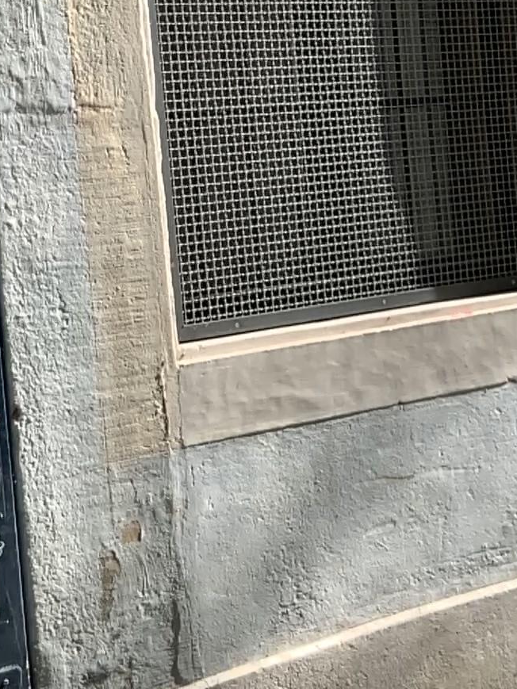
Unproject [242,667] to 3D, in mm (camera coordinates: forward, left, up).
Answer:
(2482, 32, -614)

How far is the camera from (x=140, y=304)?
2.33m

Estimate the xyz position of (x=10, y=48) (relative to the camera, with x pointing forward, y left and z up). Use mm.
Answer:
(2156, 430, 512)

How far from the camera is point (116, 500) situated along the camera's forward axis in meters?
2.32

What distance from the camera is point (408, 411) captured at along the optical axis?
2.69 meters

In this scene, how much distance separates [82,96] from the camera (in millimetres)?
2227

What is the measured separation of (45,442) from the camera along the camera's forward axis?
2.24 m

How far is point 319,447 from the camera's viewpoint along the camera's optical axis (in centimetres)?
256

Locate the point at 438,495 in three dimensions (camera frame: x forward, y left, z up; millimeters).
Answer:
(2746, -380, -316)

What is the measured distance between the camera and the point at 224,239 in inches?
99.6

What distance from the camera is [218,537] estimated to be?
2.44 metres

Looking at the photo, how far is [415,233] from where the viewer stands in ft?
9.11
